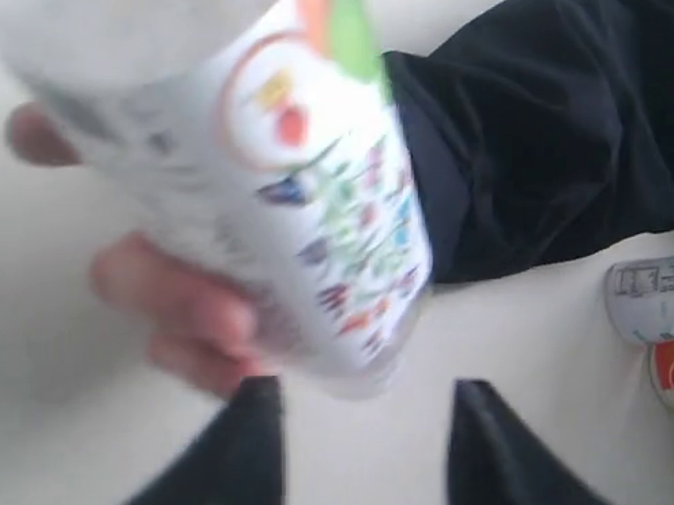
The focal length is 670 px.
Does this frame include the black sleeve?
Yes
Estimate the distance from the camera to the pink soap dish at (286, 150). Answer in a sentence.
I can't see the pink soap dish here.
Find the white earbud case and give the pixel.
No white earbud case in view, so I can't say.
